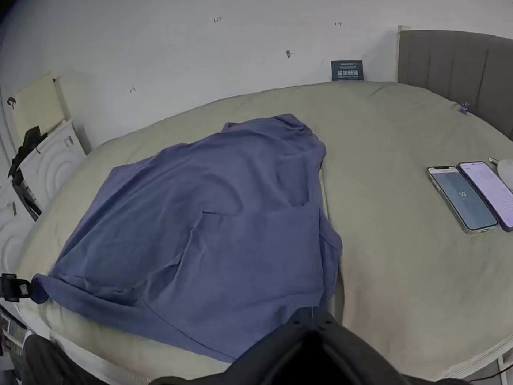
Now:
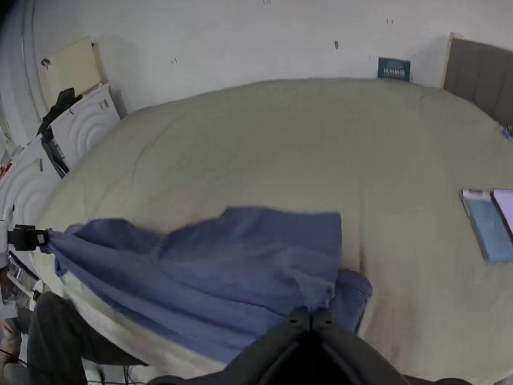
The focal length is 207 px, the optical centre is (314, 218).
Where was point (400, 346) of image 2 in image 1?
[392, 330]
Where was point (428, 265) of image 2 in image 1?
[405, 244]
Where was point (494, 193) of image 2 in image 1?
[461, 166]
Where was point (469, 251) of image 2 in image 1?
[445, 223]
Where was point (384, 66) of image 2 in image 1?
[338, 68]
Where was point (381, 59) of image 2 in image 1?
[334, 63]
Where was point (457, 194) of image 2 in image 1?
[423, 173]
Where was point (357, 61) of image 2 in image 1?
[310, 68]
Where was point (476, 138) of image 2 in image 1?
[434, 119]
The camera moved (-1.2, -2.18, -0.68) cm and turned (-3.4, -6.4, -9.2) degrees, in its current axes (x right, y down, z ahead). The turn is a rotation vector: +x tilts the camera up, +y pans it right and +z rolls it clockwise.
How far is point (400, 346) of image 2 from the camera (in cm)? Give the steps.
In image 1: (392, 330)
Lens distortion: too large to triangulate
Depth by eye ≈ 17.0 cm
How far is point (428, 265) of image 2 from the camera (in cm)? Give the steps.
In image 1: (405, 244)
Lens distortion: too large to triangulate
Depth by eye ≈ 22.3 cm
